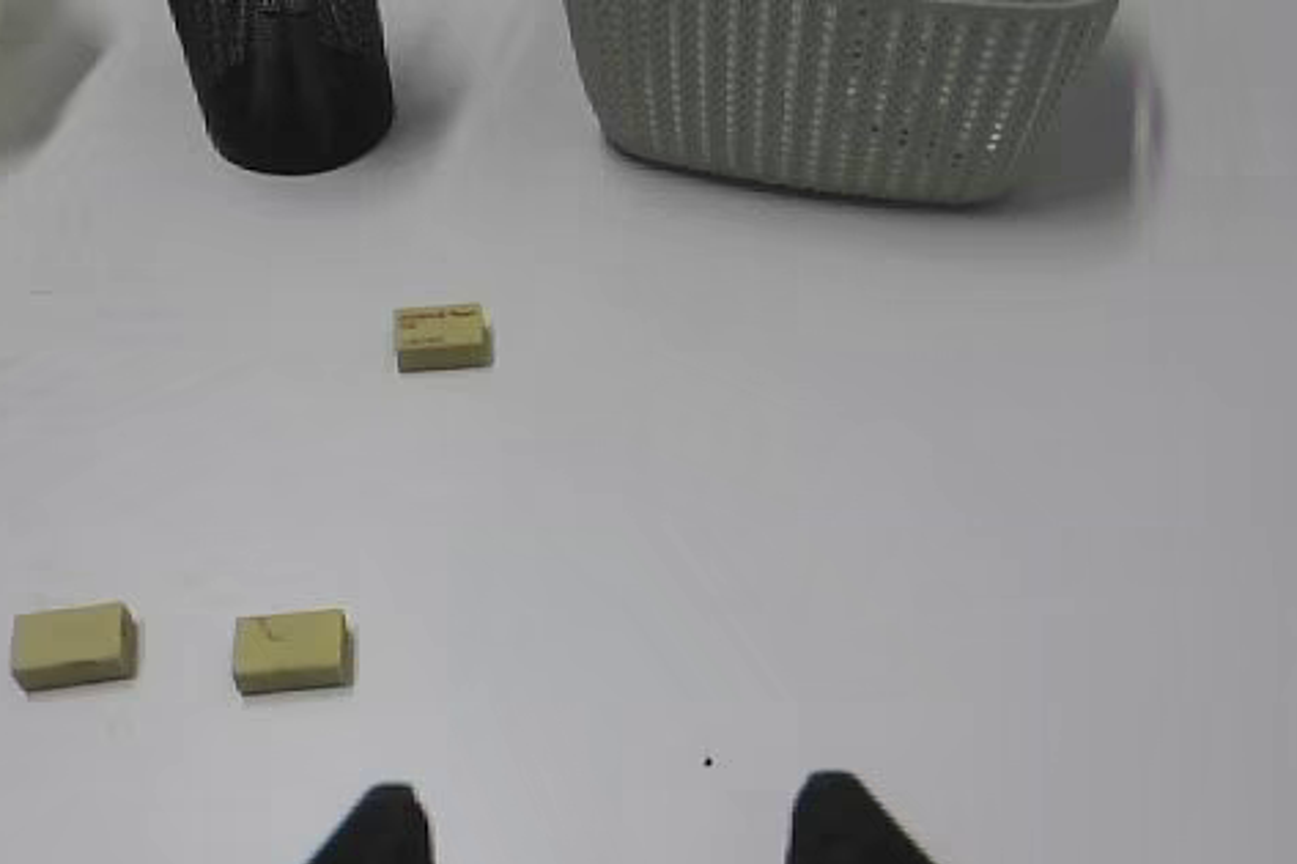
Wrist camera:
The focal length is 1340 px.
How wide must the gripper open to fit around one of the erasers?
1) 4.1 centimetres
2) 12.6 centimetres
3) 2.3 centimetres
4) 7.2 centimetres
3)
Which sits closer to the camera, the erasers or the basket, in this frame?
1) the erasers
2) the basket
1)
